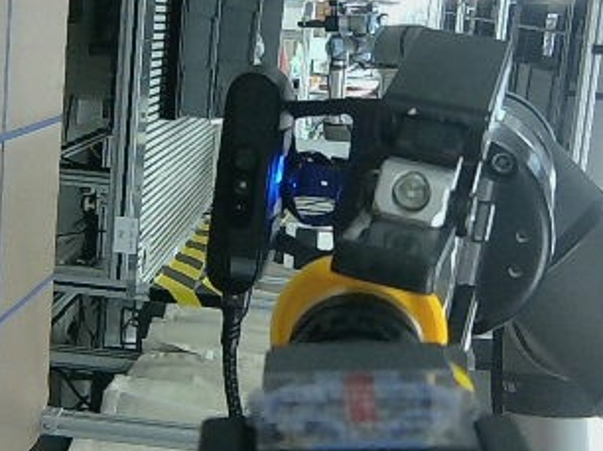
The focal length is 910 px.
Q: Depth to the surface at (x=584, y=276), please. Answer in centimetres.
A: 42 cm
Q: Depth of the surface at (x=284, y=302) from the viewer? Answer in centimetres.
A: 21 cm
Q: How far off is the surface at (x=359, y=237) from whoever took this picture? Answer in centimetres.
A: 20 cm
Q: Work out how far the surface at (x=217, y=260) is from the camera's viewpoint. Answer in centimetres.
A: 34 cm
Q: Tell me the distance from the camera to the surface at (x=481, y=89). Answer in centimetres.
A: 23 cm
Q: Given the surface at (x=6, y=85) and the surface at (x=574, y=253), return the one closer to the camera.
A: the surface at (x=574, y=253)
